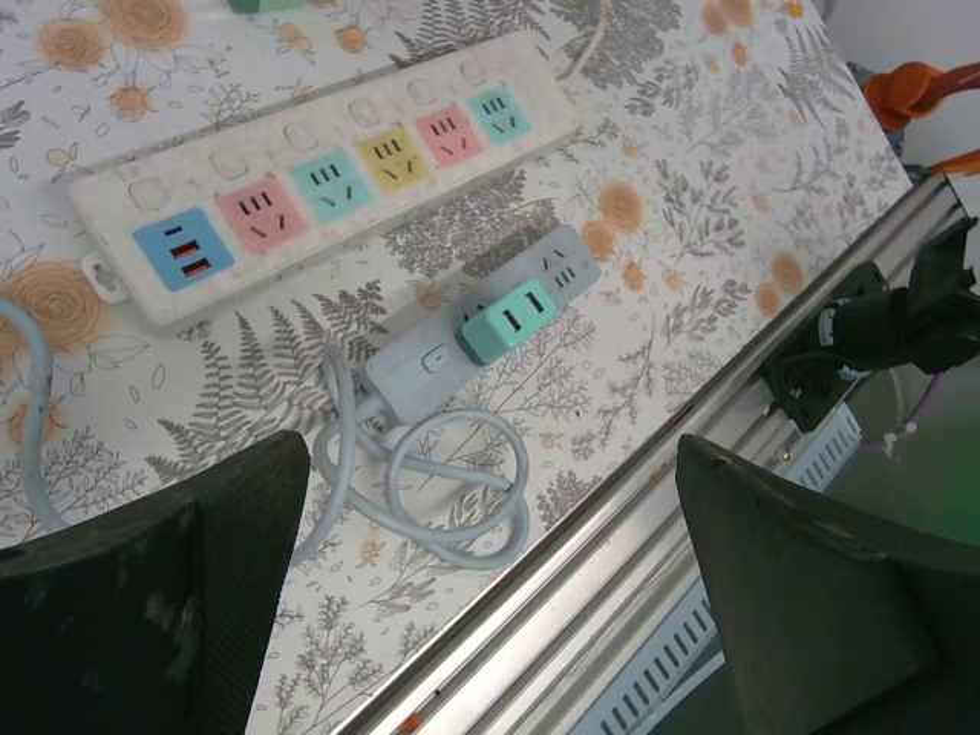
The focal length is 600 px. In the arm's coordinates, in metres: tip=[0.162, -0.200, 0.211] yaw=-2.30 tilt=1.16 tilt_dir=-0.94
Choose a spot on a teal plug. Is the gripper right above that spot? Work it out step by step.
Teal plug: at (509, 319)
Going straight down, the gripper lands at: (336, 482)
Error right in the picture ≈ 0.072 m
Error up in the picture ≈ 0.083 m
Picture right, in the arm's axes = (cos(yaw), sin(yaw)) = (cos(-2.30), sin(-2.30)) = (-0.666, -0.746)
Picture up, in the arm's axes = (-sin(yaw), cos(yaw)) = (0.746, -0.666)
Move = error right * picture right + error up * picture up = 0.072 * (-0.666, -0.746) + 0.083 * (0.746, -0.666) = (0.014, -0.109) m
Target = tip + move = (0.162, -0.200) + (0.014, -0.109) = (0.176, -0.309) m
Distance to move = sqrt(0.014^2 + (-0.109)^2) = 0.110 m
Lined up (within 0.02 m)? 0.110 >= 0.02, so no
